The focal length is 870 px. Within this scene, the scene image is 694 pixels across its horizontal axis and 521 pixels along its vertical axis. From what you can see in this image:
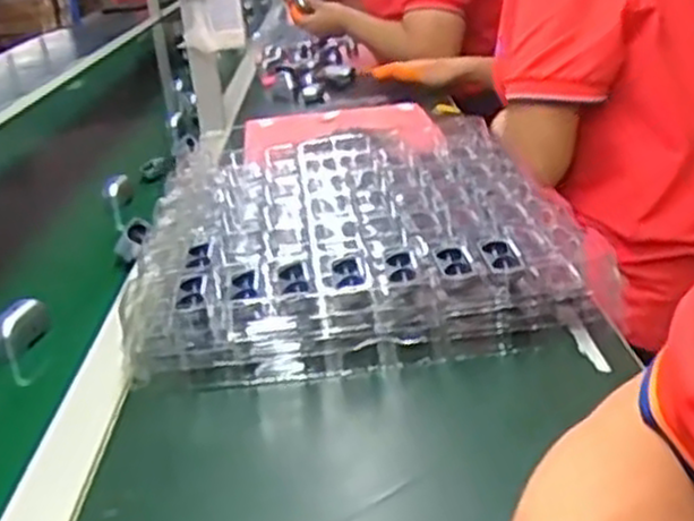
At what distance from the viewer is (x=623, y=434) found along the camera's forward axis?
13.07 inches

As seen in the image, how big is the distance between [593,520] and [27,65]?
2.638 m

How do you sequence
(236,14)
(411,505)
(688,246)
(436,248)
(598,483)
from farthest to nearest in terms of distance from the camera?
(236,14) > (688,246) > (436,248) > (411,505) > (598,483)

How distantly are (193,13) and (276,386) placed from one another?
2.610ft

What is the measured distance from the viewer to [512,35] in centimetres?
96.3

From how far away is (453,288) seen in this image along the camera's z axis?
609 millimetres

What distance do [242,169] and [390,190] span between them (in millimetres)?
194

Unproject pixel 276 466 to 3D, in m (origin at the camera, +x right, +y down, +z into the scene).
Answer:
(-0.043, 0.124, 0.528)

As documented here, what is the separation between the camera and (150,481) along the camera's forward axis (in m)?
0.512

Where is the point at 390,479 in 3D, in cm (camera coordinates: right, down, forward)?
(2.5, 12.6, 50.2)

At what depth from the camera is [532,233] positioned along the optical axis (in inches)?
28.14

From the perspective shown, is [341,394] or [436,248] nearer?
[341,394]

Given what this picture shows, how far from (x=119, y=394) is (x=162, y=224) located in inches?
8.53

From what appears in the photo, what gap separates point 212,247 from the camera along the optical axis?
68.8cm

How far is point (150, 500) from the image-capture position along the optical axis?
496 millimetres

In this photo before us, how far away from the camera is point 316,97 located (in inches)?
58.49

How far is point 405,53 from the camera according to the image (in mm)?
1781

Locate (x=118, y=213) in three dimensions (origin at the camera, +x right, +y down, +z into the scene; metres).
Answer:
(-0.266, -0.055, 1.015)

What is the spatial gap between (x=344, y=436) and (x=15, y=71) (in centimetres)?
229.9

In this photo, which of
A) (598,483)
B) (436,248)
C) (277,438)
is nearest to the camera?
(598,483)

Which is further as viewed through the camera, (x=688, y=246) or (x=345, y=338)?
(x=688, y=246)

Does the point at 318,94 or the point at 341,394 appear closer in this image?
the point at 341,394

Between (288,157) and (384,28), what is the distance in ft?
2.715
